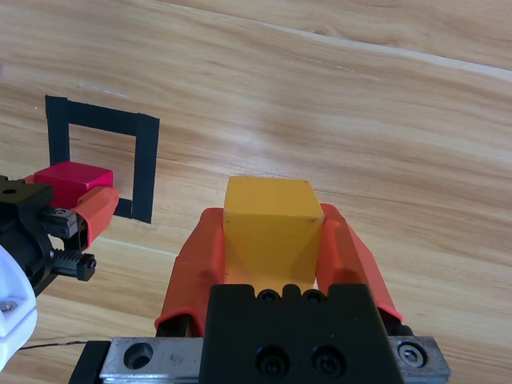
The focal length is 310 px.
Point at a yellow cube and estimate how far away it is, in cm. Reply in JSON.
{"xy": [273, 215], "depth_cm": 12.3}
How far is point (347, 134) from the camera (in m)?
0.257
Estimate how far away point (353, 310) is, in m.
0.075
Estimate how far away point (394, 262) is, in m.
0.296
